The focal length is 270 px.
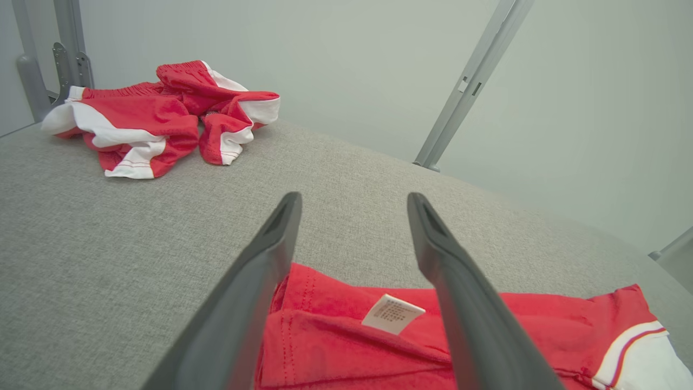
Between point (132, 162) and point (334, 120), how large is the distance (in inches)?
20.54

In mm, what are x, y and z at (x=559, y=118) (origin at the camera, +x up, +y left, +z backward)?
(185, -571, -692)

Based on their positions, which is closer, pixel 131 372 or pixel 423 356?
pixel 131 372

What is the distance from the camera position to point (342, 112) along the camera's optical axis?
687mm

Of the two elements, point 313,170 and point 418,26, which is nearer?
point 313,170

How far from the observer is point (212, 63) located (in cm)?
62.3

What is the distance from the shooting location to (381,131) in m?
0.713

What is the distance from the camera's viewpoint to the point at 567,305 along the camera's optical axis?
0.263 meters

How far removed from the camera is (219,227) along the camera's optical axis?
0.707 feet

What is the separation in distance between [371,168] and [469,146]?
47.9 cm

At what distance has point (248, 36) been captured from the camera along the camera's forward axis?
59.7 centimetres

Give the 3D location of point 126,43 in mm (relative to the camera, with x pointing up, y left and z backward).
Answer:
(340, 515, -599)

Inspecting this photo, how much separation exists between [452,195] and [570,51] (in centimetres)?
54.8

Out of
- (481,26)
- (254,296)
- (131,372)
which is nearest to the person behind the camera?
(254,296)

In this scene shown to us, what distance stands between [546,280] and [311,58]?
1.996 feet

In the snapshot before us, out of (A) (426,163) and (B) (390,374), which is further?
(A) (426,163)

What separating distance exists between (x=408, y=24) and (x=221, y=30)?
42.0 centimetres

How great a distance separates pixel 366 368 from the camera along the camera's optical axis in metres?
0.170

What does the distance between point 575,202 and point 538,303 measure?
2.591 feet

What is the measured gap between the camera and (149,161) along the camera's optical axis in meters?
0.232

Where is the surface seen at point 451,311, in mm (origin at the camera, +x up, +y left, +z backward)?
(-33, -28, -70)

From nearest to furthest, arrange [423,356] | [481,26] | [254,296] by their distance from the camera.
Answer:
[254,296] < [423,356] < [481,26]

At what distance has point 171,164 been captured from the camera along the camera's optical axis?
24.2 cm
